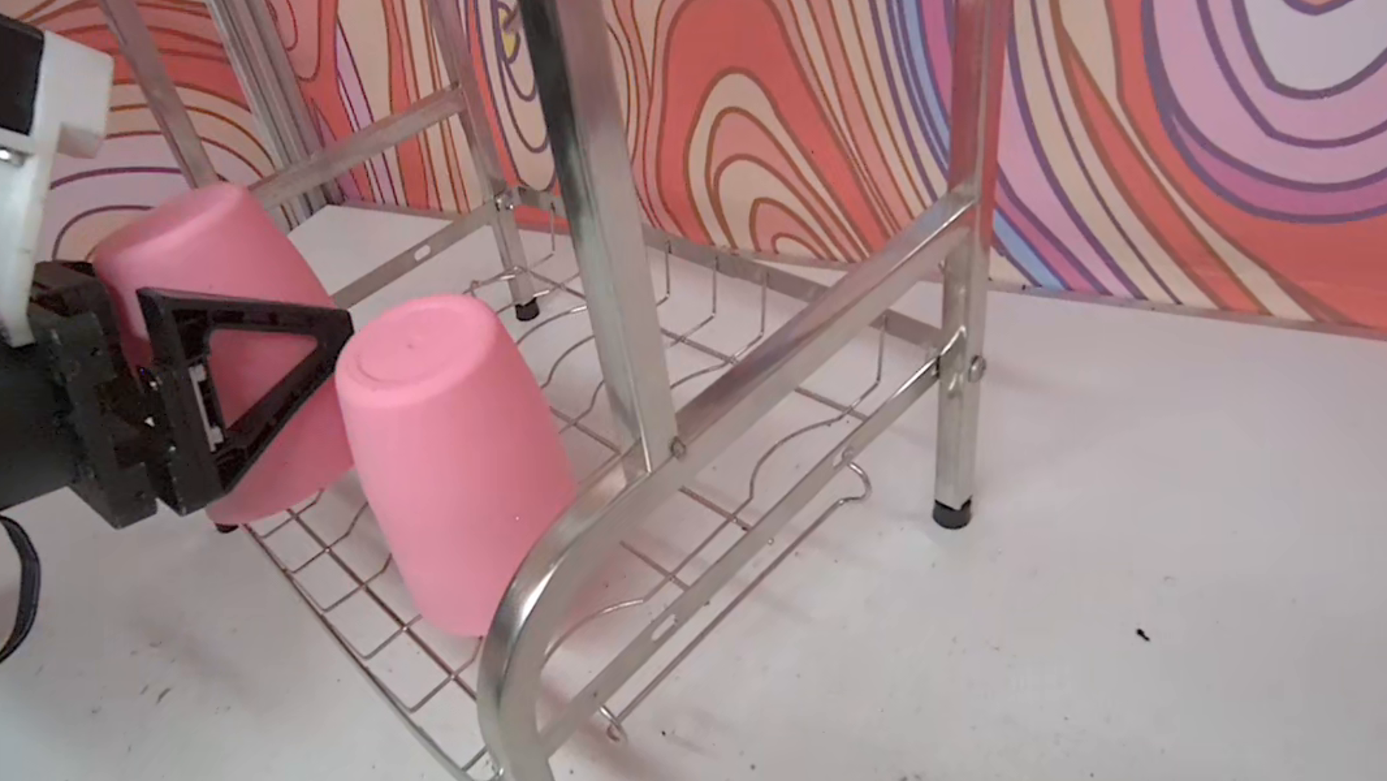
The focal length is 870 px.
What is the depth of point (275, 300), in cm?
31.8
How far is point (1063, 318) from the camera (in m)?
0.48
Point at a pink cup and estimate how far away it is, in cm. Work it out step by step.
Pixel: (461, 458)
Edges: (370, 501), (553, 422)
Span in pixels = sqrt((553 - 370)^2 + (501 - 422)^2) = 199 px
Real span: about 6.8 cm
Depth = focal length * real span / span in pixels = 870 * 6.8 / 199 = 29.7 cm
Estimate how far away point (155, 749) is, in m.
0.40
